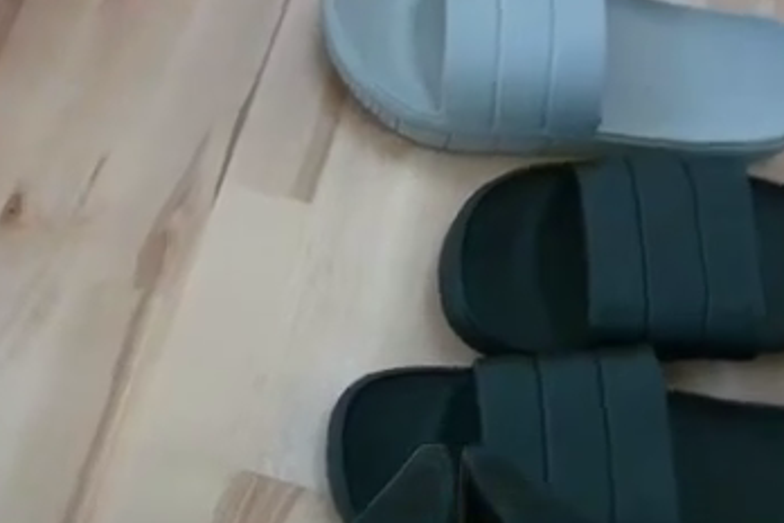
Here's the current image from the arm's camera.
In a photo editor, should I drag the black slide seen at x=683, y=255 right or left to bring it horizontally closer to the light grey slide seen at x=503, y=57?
Left.
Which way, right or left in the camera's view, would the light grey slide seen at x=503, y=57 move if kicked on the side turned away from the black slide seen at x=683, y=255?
Right.
